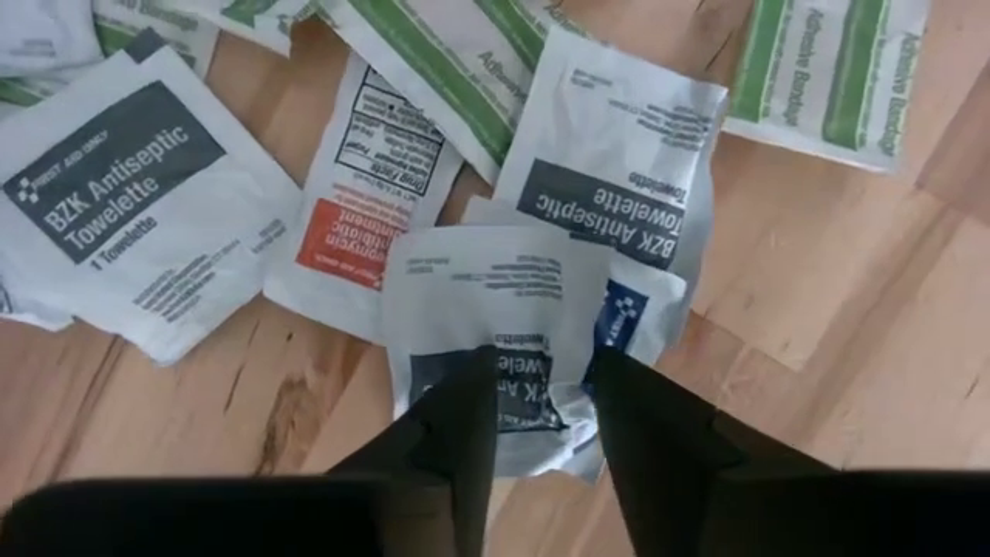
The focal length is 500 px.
How far off is the white towelette packet at (494, 291) from whoever took this picture? Tell me briefly.
Depth: 100 millimetres.
Does the foil at (576, 421) lie closer than 26 millimetres to the tips of the claw?
yes
Determine, in the wrist camera frame, whether the TCP must shift up or down to point straight at the white towelette packet at (494, 291). Tell me briefly.
Up from the camera's view.
